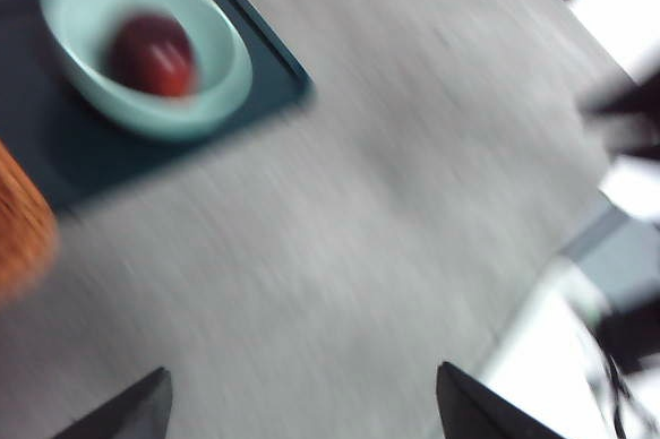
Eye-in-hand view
vertical aim offset for the red apple at pixel (151, 60), gripper frame	up by 7.3cm
TCP to the red apple at pixel (151, 60) along tool axis	24.2cm
vertical error from the tool axis to the bowl at pixel (85, 15), wrist view	up by 10.2cm
the red apple at pixel (151, 60) left-right relation to gripper	left
the bowl at pixel (85, 15) L-R distance from jaws	left by 15.0cm
end effector advance needed to reach the bowl at pixel (85, 15)	27.7cm
